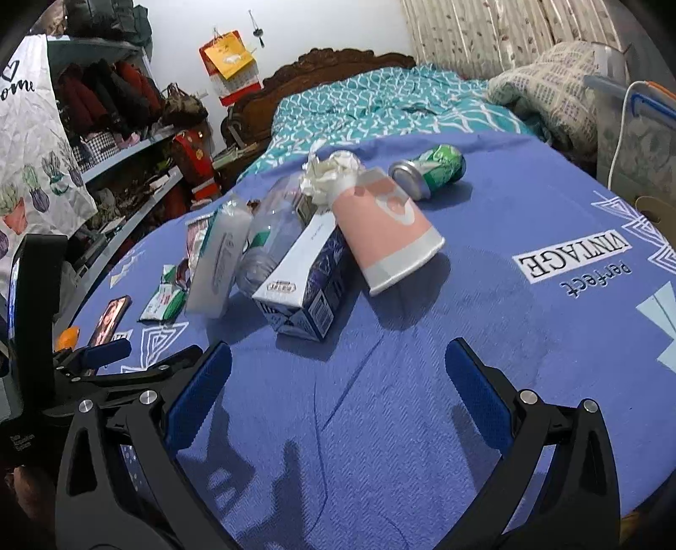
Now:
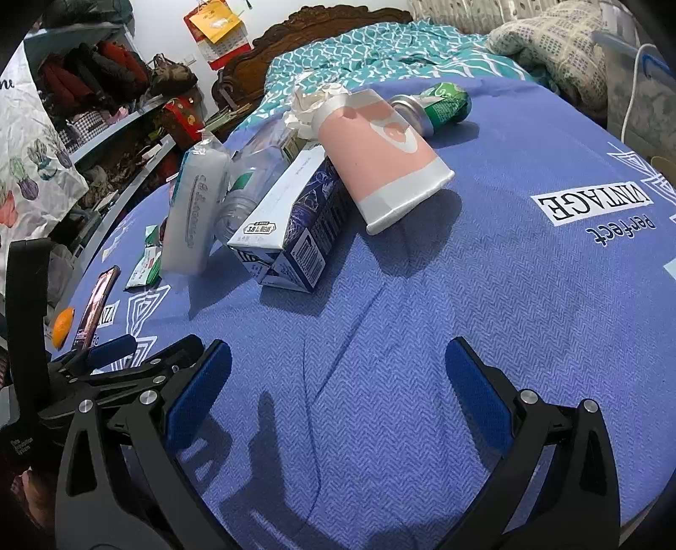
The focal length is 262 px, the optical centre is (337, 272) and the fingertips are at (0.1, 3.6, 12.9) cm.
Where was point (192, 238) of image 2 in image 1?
[217, 286]
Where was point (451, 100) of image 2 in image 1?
[447, 165]
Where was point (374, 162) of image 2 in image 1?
[377, 235]
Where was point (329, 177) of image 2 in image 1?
[339, 243]
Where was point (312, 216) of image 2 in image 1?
[325, 279]
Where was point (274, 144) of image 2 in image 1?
[289, 203]
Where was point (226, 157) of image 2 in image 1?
[250, 218]
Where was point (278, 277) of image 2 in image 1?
[293, 327]
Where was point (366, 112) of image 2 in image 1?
[372, 189]
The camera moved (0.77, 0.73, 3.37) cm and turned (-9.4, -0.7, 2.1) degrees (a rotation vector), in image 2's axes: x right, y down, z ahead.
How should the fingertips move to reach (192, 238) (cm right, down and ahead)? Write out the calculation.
Same point in image 1: (217, 286)
Lens distortion: too large to triangulate
Estimated depth ≈ 16.5 cm
Right of the camera ≈ -10.4 cm
Down from the camera ≈ -2.4 cm
From the fingertips = (right, down, depth) − fingertips = (-10.4, -2.4, 16.5) − (0.1, 3.6, 12.9) = (-10.5, -6.0, 3.6) cm
If I closed now, would that point be between the fingertips? no
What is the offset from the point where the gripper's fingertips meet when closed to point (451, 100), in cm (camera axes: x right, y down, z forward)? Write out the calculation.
Same point in image 1: (447, 165)
Lens distortion: too large to triangulate
Estimated depth ≈ 21.6 cm
Right of the camera ≈ 12.1 cm
Down from the camera ≈ -18.3 cm
From the fingertips = (right, down, depth) − fingertips = (12.1, -18.3, 21.6) − (0.1, 3.6, 12.9) = (12.0, -21.9, 8.7) cm
If I closed now, would that point be between the fingertips? no
